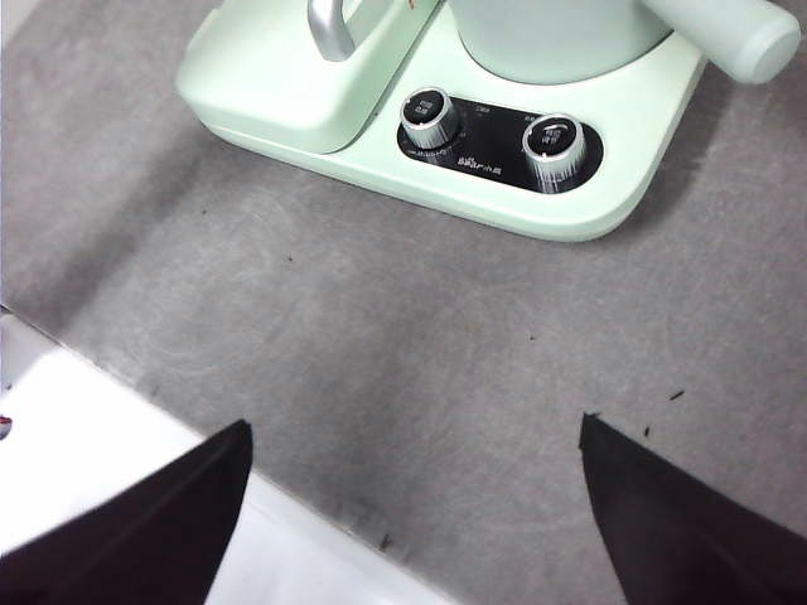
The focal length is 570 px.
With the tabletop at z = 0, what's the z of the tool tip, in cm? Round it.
22 cm
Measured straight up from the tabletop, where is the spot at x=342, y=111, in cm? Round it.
8 cm
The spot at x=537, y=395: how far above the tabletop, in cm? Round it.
0 cm
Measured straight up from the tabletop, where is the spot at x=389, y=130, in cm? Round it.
6 cm
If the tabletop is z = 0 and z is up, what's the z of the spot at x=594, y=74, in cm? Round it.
6 cm
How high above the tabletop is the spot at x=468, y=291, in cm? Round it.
0 cm
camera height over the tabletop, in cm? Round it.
34 cm
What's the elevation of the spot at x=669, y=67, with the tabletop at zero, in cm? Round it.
6 cm
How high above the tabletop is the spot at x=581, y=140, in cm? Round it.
7 cm
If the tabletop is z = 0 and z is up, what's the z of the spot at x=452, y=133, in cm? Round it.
6 cm
